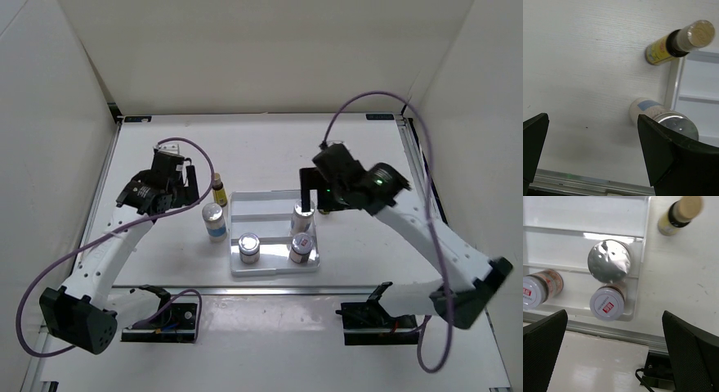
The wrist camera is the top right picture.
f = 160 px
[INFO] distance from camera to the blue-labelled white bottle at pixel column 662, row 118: 181 millimeters.
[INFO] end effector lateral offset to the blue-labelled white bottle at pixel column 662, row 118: Right: 78 millimeters.
